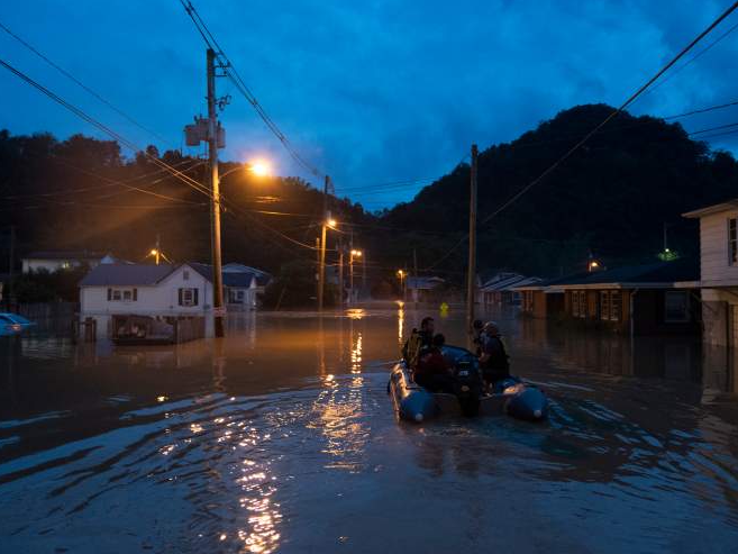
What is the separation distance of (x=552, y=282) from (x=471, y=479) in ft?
118

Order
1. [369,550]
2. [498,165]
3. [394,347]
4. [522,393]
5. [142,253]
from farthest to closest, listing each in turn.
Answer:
[142,253] → [498,165] → [394,347] → [522,393] → [369,550]

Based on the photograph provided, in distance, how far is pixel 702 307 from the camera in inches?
948

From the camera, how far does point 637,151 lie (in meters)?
60.0

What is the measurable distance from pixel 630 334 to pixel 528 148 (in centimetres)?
3972

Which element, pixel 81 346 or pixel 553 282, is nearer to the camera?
pixel 81 346

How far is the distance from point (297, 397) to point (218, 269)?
14.2 metres

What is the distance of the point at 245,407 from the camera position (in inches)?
475

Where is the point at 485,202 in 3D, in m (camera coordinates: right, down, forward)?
(13.14, -8.33, 73.90)

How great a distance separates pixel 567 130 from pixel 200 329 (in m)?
44.9

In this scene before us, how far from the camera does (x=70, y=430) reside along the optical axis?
10.0 meters

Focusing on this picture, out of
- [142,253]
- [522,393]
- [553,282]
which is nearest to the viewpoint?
[522,393]

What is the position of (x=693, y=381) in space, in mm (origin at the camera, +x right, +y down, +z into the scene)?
(7478, 2408, 14993)

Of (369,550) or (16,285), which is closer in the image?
(369,550)

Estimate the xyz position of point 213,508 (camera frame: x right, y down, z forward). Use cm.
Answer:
(-148, 222, 643)

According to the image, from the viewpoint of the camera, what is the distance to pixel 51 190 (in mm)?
78008

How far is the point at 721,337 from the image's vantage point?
74.4 feet

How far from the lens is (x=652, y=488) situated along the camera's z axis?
6.90m

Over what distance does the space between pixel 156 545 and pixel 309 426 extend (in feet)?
15.8

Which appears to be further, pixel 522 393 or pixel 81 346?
pixel 81 346

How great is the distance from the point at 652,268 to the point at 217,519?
90.3ft

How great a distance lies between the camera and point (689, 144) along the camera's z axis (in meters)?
51.9

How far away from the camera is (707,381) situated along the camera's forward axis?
14942mm
